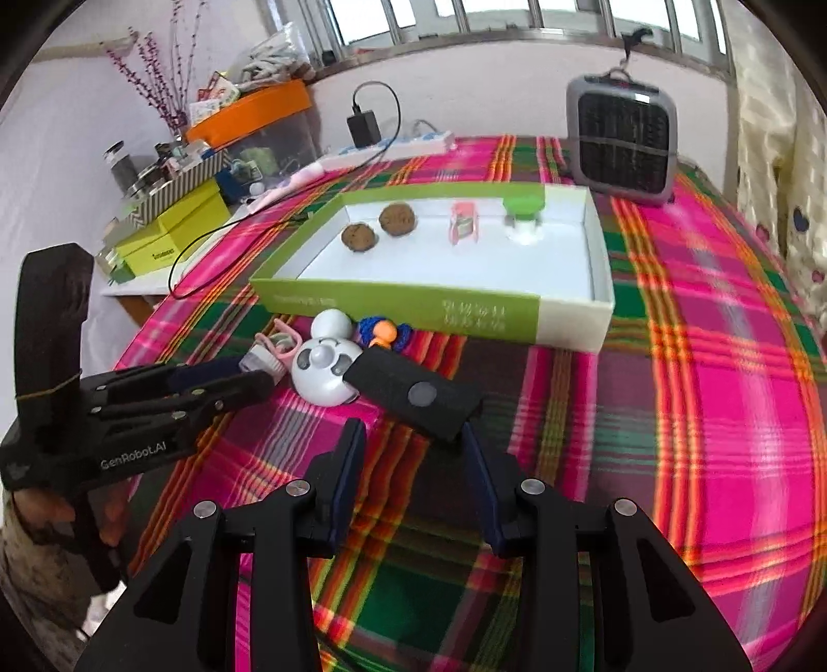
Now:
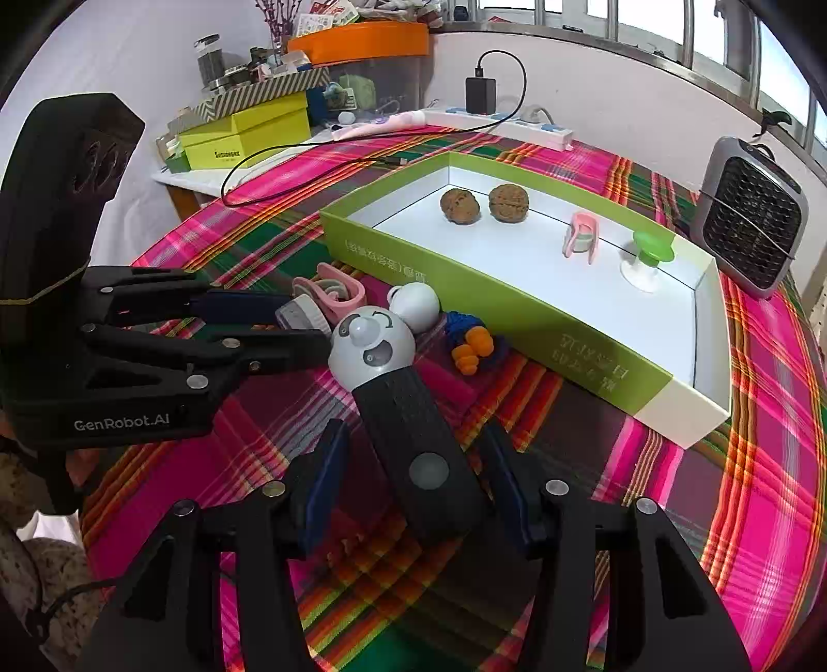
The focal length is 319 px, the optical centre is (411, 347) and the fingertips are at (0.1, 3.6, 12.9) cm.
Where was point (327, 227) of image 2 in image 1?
[258, 290]
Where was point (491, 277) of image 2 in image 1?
[392, 282]
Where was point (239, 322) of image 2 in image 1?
[207, 380]
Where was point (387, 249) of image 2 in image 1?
[310, 291]
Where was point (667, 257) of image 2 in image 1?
[537, 208]
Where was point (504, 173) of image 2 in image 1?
[391, 195]
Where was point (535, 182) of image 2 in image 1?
[418, 193]
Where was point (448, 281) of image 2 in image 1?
[362, 298]
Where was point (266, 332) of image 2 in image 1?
[225, 379]
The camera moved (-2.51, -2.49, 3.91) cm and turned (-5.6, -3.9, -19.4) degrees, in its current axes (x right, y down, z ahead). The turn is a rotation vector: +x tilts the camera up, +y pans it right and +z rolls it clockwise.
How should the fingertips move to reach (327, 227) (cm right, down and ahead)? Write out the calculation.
Same point in image 1: (258, 290)
Lens distortion: too large to triangulate
Depth ≈ 17.9 cm
Right of the camera ≈ -5.1 cm
Down from the camera ≈ -7.3 cm
Offset = (right, down, depth) - fingertips = (-5.1, -7.3, 17.9) - (0.1, 3.6, 12.9) = (-5.2, -10.9, 5.0) cm
Would closing now pinch that exact spot? no
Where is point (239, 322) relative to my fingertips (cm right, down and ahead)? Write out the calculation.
Same point in image 1: (207, 380)
Lens distortion: too large to triangulate
Depth ≈ 14.9 cm
Right of the camera ≈ -9.0 cm
Down from the camera ≈ -1.3 cm
Offset = (right, down, depth) - fingertips = (-9.0, -1.3, 14.9) - (0.1, 3.6, 12.9) = (-9.1, -4.9, 2.0) cm
Would closing now pinch that exact spot? no
